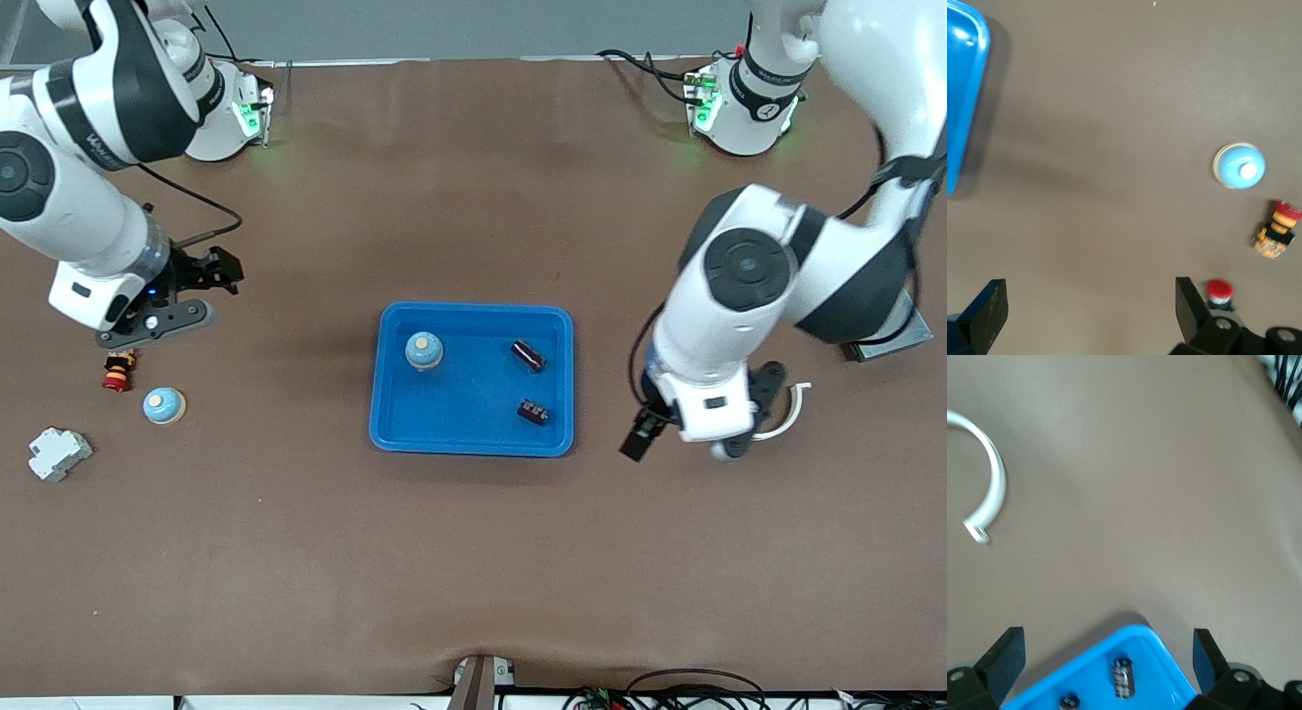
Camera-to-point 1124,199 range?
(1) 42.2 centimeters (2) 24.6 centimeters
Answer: 1
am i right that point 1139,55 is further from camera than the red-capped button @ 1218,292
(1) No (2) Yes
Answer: 1
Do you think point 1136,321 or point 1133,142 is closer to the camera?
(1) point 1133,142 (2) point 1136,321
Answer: 1
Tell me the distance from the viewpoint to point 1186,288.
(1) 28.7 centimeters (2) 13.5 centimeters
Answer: 2
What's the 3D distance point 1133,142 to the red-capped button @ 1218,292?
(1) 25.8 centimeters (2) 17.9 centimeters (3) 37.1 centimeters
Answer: 1
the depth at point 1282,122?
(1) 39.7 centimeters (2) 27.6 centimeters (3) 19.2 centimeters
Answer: 1
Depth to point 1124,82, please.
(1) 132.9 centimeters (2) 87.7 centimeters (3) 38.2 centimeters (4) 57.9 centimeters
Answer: 3
